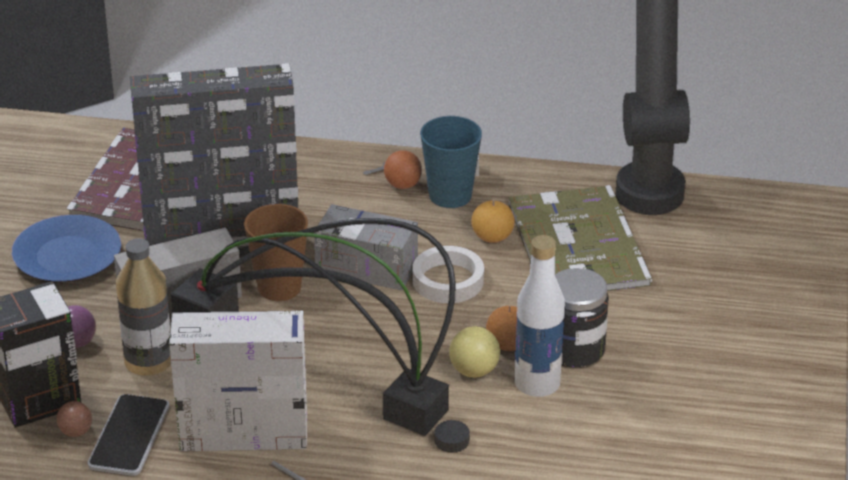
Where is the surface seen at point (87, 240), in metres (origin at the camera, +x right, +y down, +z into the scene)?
(-0.481, 0.001, 3.133)

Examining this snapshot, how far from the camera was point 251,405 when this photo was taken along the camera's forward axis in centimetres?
274.4

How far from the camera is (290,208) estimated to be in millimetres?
3016

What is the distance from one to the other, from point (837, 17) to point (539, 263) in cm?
270.5

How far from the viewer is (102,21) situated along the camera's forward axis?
484.3cm

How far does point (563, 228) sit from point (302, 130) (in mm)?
1814

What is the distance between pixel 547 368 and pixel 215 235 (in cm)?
50.8

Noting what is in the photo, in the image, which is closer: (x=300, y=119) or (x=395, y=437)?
(x=395, y=437)

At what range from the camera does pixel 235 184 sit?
3.031 metres

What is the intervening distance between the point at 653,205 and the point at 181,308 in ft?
2.344

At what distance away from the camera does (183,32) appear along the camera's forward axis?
17.081ft

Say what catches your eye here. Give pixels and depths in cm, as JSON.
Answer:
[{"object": "cup", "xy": [275, 256], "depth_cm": 297.0}, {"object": "phone", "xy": [128, 434], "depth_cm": 280.1}]

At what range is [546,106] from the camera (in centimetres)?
495.8

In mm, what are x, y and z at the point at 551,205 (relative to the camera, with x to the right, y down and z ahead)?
(185, -50, 3187)

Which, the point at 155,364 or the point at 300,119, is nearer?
the point at 155,364

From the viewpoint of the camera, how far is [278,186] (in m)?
3.044

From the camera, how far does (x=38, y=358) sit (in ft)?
9.105
